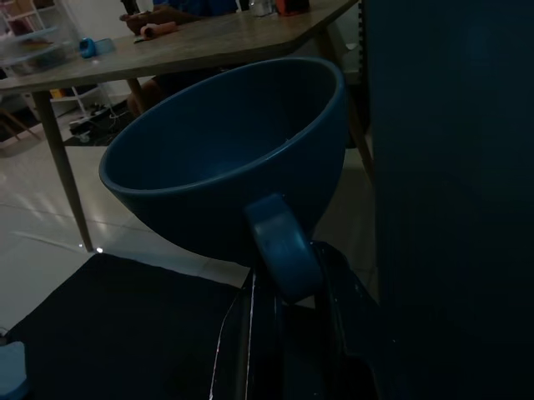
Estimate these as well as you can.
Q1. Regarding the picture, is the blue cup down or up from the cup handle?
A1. up

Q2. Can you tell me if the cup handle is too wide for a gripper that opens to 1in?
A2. nope

